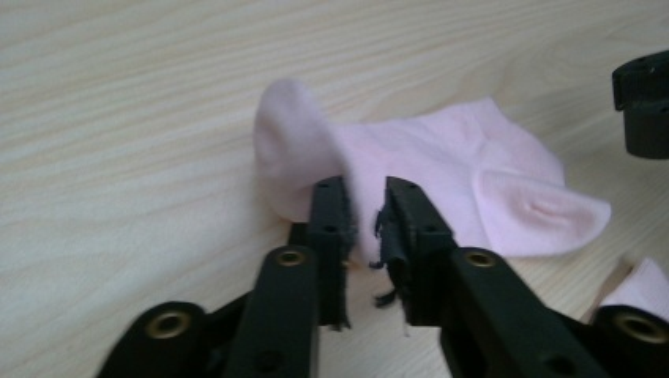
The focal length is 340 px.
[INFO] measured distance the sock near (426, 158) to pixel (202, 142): 10.5 cm
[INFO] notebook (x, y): No notebook in this image
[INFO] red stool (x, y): Not visible
